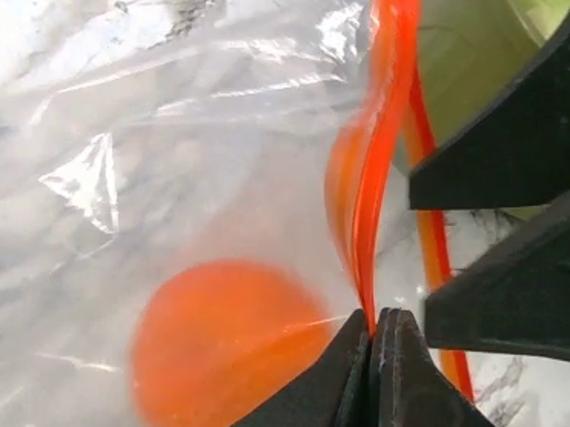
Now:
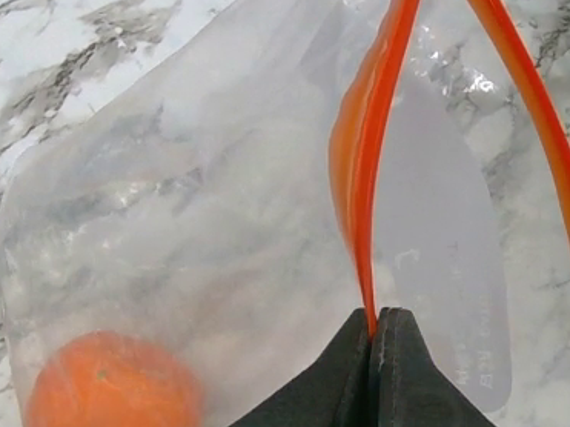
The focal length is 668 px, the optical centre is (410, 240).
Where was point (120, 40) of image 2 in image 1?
out of view
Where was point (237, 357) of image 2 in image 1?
out of view
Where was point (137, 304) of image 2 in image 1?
out of view
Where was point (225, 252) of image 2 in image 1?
out of view
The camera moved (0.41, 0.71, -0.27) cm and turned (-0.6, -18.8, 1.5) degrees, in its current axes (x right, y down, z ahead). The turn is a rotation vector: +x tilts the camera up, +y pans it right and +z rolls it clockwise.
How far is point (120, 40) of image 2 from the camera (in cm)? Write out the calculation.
In image 1: out of view, so can't triangulate
Depth by eye ≈ 39.3 cm
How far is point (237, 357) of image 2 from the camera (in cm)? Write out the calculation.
In image 1: out of view, so can't triangulate
Depth by eye ≈ 34.5 cm
